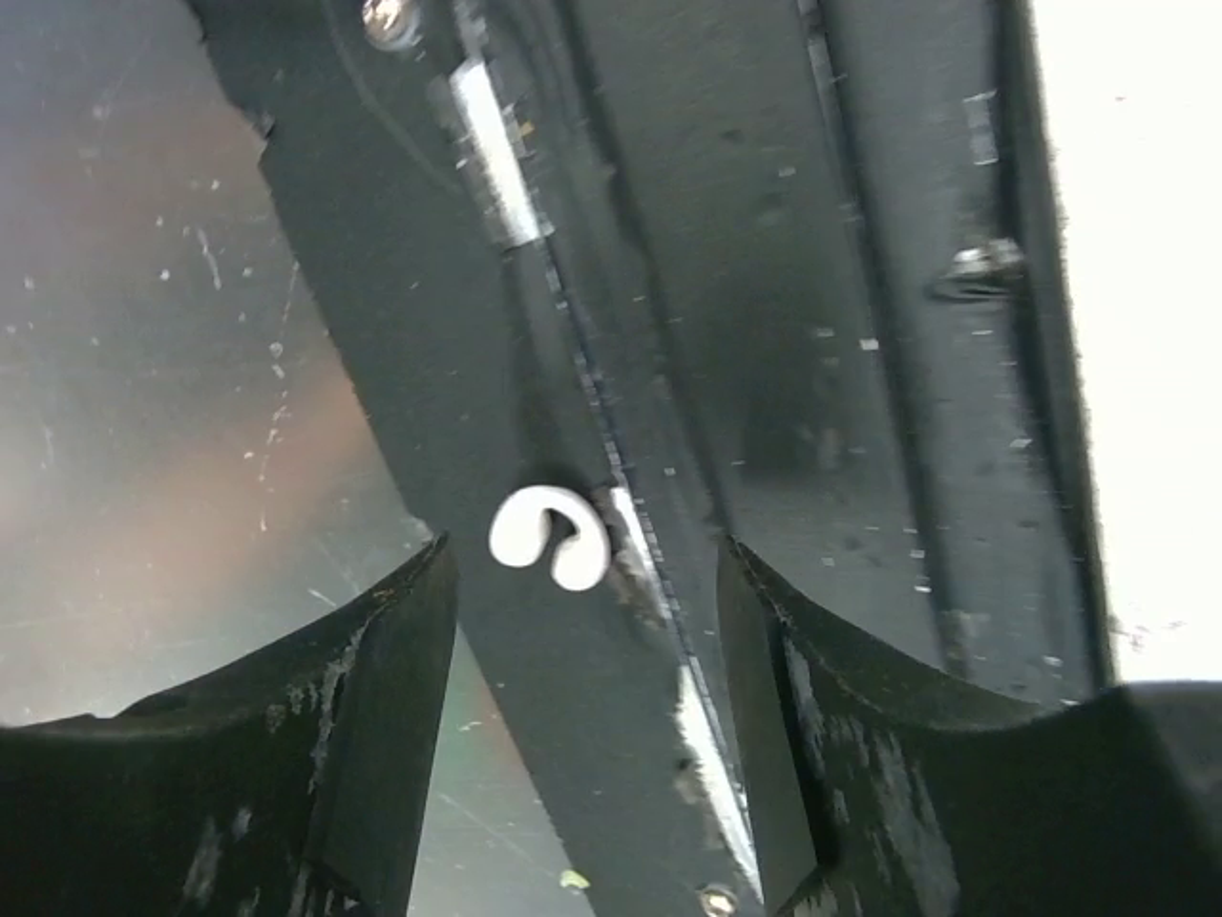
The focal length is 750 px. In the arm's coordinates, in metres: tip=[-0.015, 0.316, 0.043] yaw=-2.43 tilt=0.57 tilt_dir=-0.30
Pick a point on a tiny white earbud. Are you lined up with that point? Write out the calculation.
Tiny white earbud: pixel (520, 530)
Going straight down, the gripper lands at: (631, 500)
Error right in the image ~ -0.024 m
Error up in the image ~ -0.007 m
Image right, in the arm's axes = (cos(yaw), sin(yaw)) = (cos(-2.43), sin(-2.43)) = (-0.757, -0.653)
Image up, in the arm's axes = (-sin(yaw), cos(yaw)) = (0.653, -0.757)
Move = error right * image right + error up * image up = -0.024 * (-0.757, -0.653) + (-0.007) * (0.653, -0.757) = (0.014, 0.021) m
New position = tip + move = (-0.015, 0.316) + (0.014, 0.021) = (-0.001, 0.337) m
Distance to move = sqrt(0.014**2 + 0.021**2) = 0.025 m
Lined up (within 0.02 m)? 0.025 >= 0.02, so no
